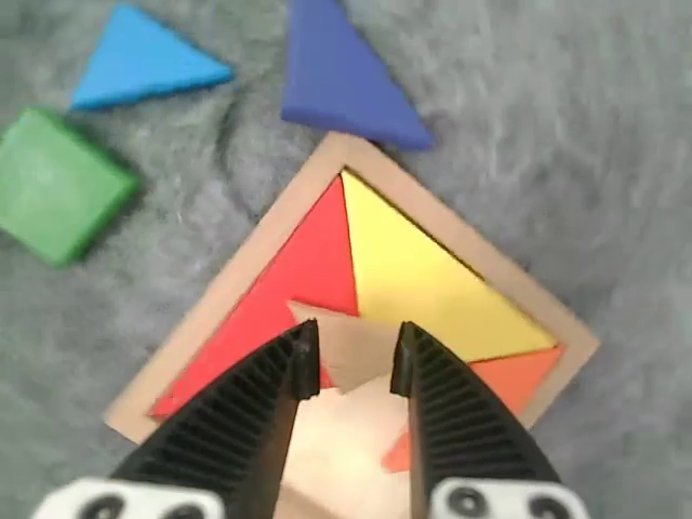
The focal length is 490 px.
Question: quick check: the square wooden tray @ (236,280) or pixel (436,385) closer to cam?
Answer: Should be pixel (436,385).

